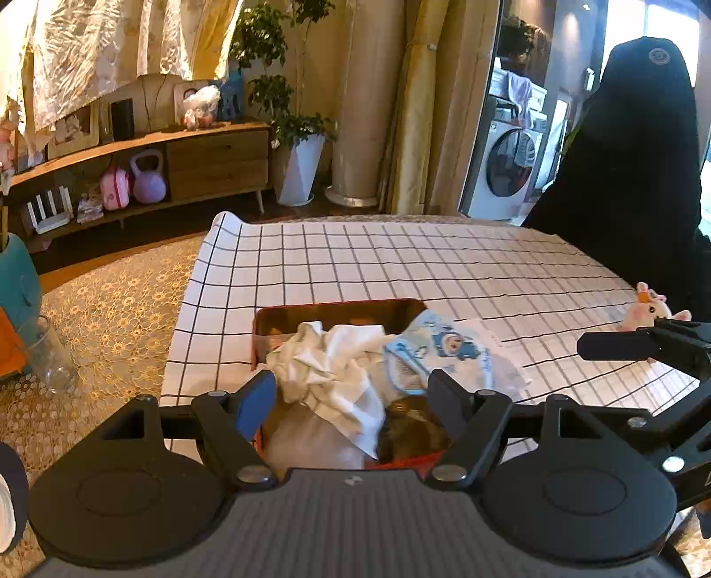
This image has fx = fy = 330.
What depth would a depth sensor at the camera report for point <207, 283>? 43.7cm
Depth order question: does point <357, 346> come after point <454, 84> going away from the camera? (Y/N) N
How long would a straight line from point <303, 462> to point <207, 283> be? 31.7cm
At what distance from the camera does point <321, 374> appear? 24.3cm
Determine the distance from point <454, 84> to point <390, 326>. 152.7cm
